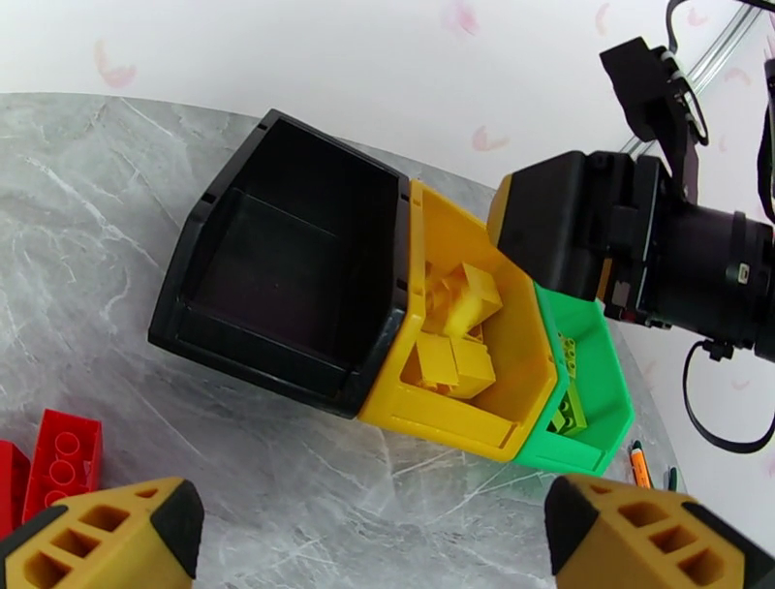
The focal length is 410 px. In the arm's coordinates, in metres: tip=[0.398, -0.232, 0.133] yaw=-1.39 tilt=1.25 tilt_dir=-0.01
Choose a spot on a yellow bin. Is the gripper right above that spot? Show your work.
Yellow bin: pixel (441, 413)
Going straight down, the gripper lands at: (254, 544)
Gap right in the image ≈ 0.091 m
Gap up in the image ≈ 0.082 m
Image right, in the arm's axes = (cos(yaw), sin(yaw)) = (cos(-1.39), sin(-1.39)) = (0.180, -0.984)
Image up, in the arm's axes = (-sin(yaw), cos(yaw)) = (0.984, 0.180)
Move = gap right × image right + gap up × image up = 0.091 × (0.180, -0.984) + 0.082 × (0.984, 0.180) = (0.097, -0.075) m
Goal = tip + move = (0.398, -0.232) + (0.097, -0.075) = (0.495, -0.307) m
Distance to move = √(0.097² + (-0.075)²) = 0.123 m
Lined up (within 0.02 m)? 0.123 ≥ 0.02, so no
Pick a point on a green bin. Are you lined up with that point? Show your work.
Green bin: pixel (605, 388)
Going straight down, the gripper lands at: (254, 544)
Gap right in the image ≈ 0.279 m
Gap up in the image ≈ 0.130 m
Image right, in the arm's axes = (cos(yaw), sin(yaw)) = (cos(-1.39), sin(-1.39)) = (0.180, -0.984)
Image up, in the arm's axes = (-sin(yaw), cos(yaw)) = (0.984, 0.180)
Move = gap right × image right + gap up × image up = 0.279 × (0.180, -0.984) + 0.130 × (0.984, 0.180) = (0.178, -0.251) m
Goal = tip + move = (0.398, -0.232) + (0.178, -0.251) = (0.576, -0.483) m
Distance to move = √(0.178² + (-0.251)²) = 0.308 m
Lined up (within 0.02 m)? 0.308 ≥ 0.02, so no
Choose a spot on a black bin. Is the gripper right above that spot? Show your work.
Black bin: pixel (281, 282)
Going straight down, the gripper lands at: (254, 544)
Gap right in the image ≈ -0.007 m, ignoring height (the point only appears right of the landing spot because of the viewpoint)
Gap up in the image ≈ 0.174 m
Image right, in the arm's axes = (cos(yaw), sin(yaw)) = (cos(-1.39), sin(-1.39)) = (0.180, -0.984)
Image up, in the arm's axes = (-sin(yaw), cos(yaw)) = (0.984, 0.180)
Move = gap right × image right + gap up × image up = -0.007 × (0.180, -0.984) + 0.174 × (0.984, 0.180) = (0.170, 0.038) m
Goal = tip + move = (0.398, -0.232) + (0.170, 0.038) = (0.568, -0.194) m
Distance to move = √(0.170² + 0.038²) = 0.174 m
Lined up (within 0.02 m)? 0.174 ≥ 0.02, so no
